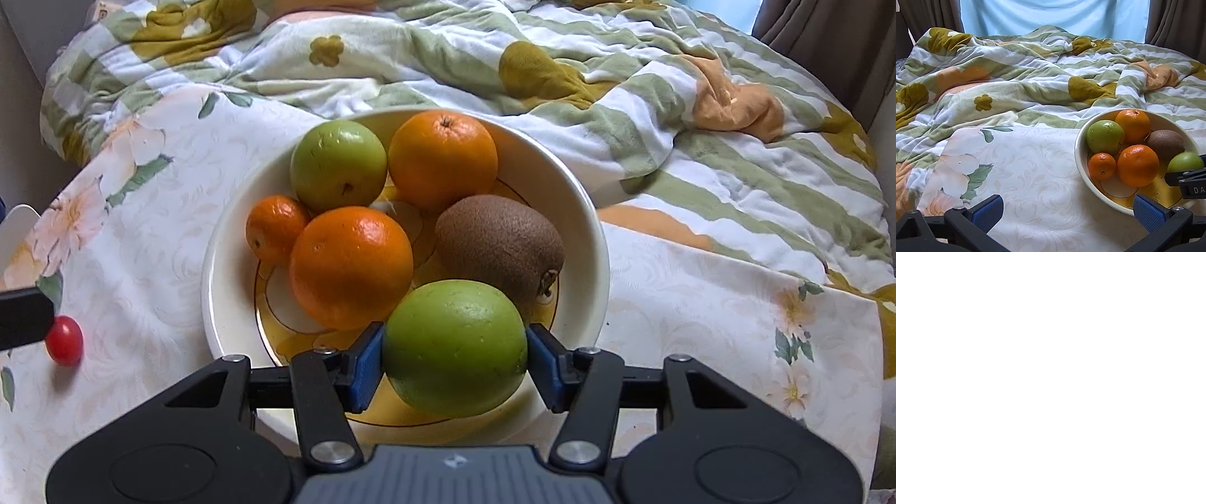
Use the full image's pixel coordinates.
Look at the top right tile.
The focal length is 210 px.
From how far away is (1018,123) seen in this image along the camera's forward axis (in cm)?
64.8

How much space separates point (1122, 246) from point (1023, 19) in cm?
145.0

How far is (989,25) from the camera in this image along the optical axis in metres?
1.368

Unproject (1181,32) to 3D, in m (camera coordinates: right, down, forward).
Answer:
(0.817, -0.630, 1.090)

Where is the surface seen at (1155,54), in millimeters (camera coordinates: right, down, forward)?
(554, -402, 1007)

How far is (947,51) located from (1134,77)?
817mm

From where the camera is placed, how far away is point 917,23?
1.144 metres

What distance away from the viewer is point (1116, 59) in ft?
2.958

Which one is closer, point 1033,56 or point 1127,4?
point 1033,56

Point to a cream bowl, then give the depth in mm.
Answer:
[1082, 160], 268 mm

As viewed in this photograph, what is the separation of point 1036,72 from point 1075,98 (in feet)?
0.701

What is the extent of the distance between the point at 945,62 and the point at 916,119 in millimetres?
298

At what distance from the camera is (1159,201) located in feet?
0.780

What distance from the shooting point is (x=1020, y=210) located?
0.252 metres

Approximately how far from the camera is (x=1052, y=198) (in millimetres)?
262

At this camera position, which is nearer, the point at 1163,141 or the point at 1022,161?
the point at 1163,141

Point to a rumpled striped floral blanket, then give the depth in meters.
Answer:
(1011, 74), 0.826 meters

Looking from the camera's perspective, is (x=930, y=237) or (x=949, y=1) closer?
(x=930, y=237)

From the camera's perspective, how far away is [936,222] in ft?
0.275
